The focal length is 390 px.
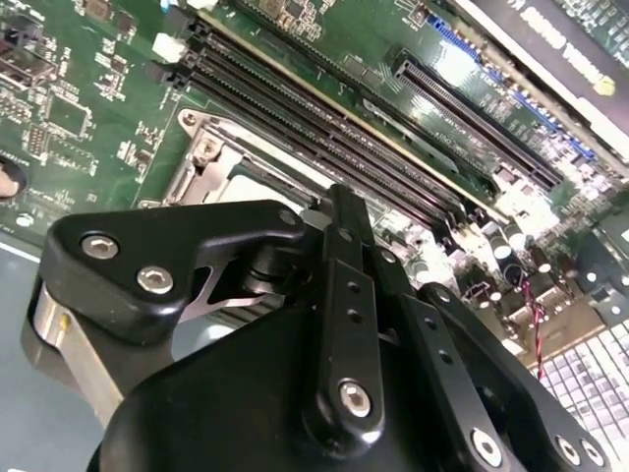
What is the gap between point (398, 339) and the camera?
3.57 inches

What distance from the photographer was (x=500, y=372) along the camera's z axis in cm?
9.3

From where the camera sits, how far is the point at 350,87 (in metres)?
0.148

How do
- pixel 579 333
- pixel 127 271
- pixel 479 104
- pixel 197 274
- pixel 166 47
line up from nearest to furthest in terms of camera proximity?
pixel 127 271 < pixel 197 274 < pixel 166 47 < pixel 479 104 < pixel 579 333

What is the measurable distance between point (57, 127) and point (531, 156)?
20.4cm

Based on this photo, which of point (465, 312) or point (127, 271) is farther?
point (465, 312)

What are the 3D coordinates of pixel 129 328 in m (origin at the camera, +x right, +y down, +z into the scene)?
(-0.033, 0.017, 0.069)

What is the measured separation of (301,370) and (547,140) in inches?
6.00

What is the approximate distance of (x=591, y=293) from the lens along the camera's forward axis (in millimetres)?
191

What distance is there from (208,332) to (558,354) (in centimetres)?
19.7

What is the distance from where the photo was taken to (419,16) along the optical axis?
13.8 centimetres

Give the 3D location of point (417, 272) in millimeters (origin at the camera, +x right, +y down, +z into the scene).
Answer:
(55, 21, 206)

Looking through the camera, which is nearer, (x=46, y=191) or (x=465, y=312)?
(x=465, y=312)

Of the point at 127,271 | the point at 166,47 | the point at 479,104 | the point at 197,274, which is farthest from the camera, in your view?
the point at 479,104

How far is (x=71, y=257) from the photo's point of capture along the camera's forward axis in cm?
6.8

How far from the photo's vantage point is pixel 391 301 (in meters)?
0.101

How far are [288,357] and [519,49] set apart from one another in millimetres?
78

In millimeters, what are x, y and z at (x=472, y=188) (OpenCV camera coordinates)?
(63, -18, 153)

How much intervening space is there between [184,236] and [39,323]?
0.107 ft

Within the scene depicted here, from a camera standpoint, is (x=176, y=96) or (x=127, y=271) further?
(x=176, y=96)

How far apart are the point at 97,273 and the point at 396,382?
0.199ft

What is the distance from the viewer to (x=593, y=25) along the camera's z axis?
0.449 feet

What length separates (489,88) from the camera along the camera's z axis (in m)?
0.152
